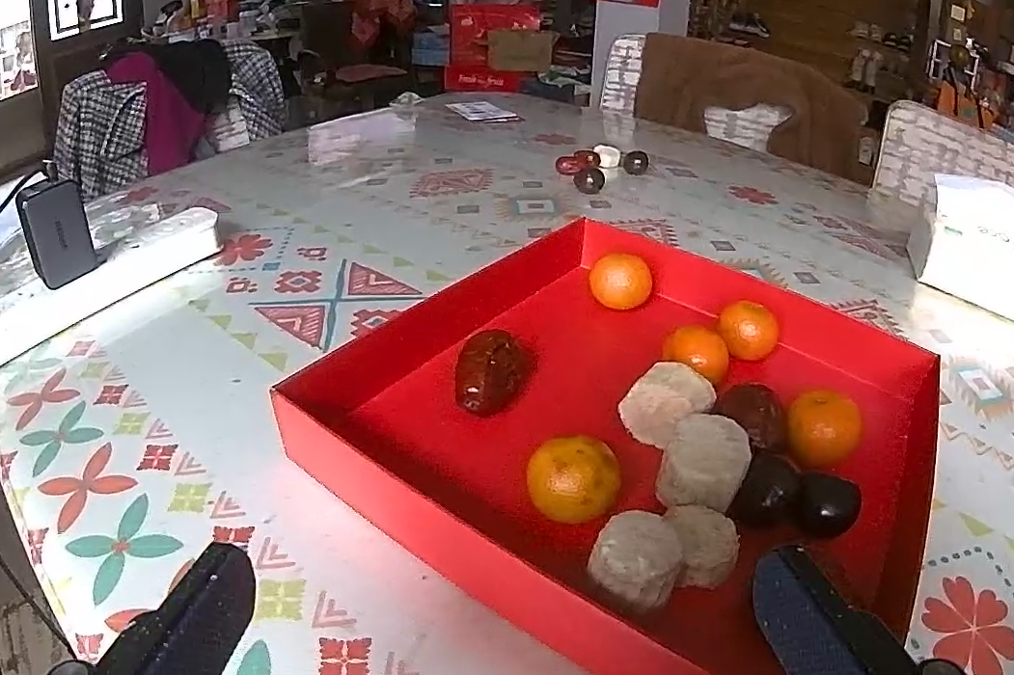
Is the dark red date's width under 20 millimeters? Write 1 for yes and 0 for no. 0
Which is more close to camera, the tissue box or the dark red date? The dark red date, it seems.
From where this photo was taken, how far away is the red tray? Looks like 254 millimeters.
